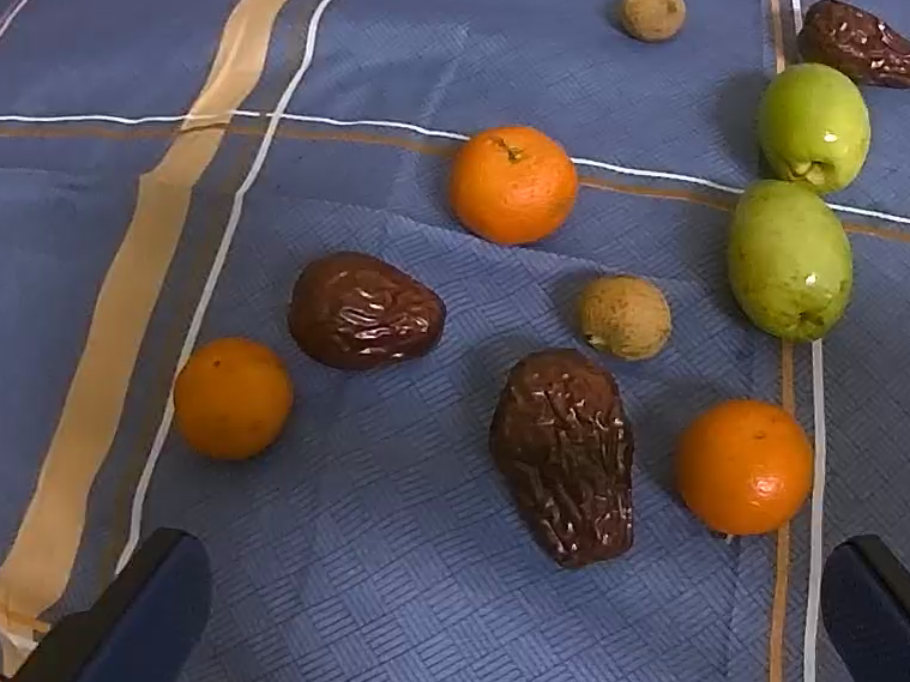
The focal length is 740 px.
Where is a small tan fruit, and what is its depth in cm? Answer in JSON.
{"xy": [620, 311], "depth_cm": 20.1}
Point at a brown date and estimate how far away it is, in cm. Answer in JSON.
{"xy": [354, 315], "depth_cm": 20.2}
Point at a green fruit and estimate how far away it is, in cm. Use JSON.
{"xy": [787, 257], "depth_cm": 19.1}
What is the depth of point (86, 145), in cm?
27.7
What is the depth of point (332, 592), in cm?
18.8
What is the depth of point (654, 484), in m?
0.196
